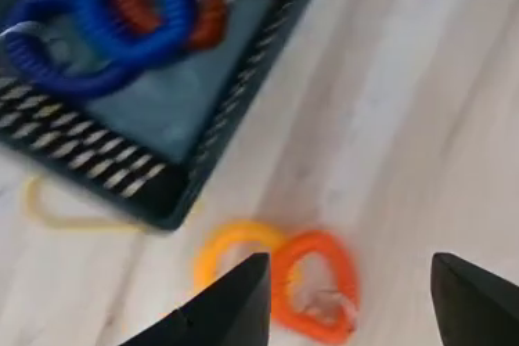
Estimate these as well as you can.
Query: Because of the orange coil located at column 133, row 3, which side of the frame is the safe lane, left or right?
Result: right
Query: For the orange coil located at column 133, row 3 to come early in a sideways sweep across the picture, which side should the sweep start on, left or right?
Result: left
